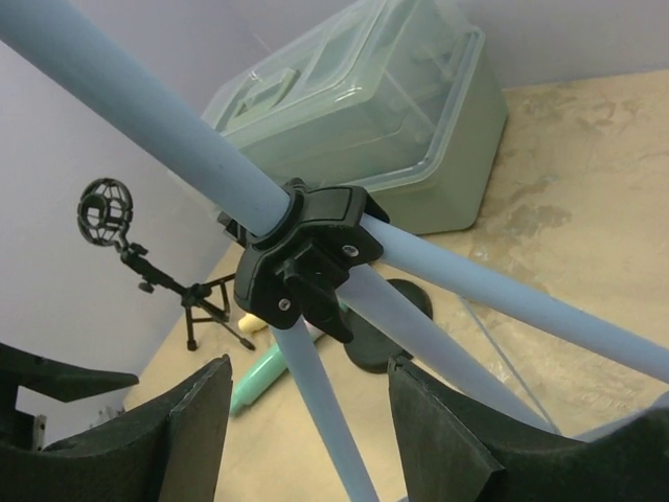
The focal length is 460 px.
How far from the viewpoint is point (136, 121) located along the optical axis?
0.13 meters

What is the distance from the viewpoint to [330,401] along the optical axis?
0.19m

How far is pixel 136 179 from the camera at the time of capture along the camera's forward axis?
2.571ft

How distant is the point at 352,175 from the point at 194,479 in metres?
0.42

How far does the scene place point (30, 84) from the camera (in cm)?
67.7

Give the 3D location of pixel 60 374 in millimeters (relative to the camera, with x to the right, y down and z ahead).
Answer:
(-228, 103, 364)

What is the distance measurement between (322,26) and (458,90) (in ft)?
0.62

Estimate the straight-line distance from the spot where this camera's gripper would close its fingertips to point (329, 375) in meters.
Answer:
0.39

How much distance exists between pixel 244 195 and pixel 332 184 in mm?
371

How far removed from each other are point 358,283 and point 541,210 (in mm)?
346

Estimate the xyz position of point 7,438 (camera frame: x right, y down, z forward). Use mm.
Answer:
(-254, 146, 336)

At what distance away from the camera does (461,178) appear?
0.47m

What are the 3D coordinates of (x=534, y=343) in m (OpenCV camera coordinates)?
(0.169, 0.079, 0.389)

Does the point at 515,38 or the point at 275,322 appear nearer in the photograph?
the point at 275,322

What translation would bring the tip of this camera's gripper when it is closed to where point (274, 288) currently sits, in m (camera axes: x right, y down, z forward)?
(-0.013, -0.025, 0.014)

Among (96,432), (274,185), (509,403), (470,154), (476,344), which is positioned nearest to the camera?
(96,432)

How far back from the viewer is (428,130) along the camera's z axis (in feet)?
1.42

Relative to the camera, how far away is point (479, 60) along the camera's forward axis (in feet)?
1.61

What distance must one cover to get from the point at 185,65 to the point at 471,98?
54.9cm

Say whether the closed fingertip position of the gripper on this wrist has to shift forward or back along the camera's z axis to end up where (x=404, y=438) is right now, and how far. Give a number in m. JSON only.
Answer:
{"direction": "back", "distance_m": 0.023}

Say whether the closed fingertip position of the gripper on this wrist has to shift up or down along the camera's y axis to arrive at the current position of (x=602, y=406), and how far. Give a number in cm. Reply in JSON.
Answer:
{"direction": "down", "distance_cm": 7.4}

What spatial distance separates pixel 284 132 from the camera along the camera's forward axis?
1.554 ft

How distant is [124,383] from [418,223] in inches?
13.48

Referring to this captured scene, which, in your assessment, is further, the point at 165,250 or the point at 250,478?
the point at 165,250

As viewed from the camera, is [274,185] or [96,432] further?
[274,185]

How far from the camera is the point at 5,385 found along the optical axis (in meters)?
0.35

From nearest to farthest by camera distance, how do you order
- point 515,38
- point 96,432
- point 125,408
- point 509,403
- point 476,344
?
1. point 96,432
2. point 509,403
3. point 476,344
4. point 515,38
5. point 125,408
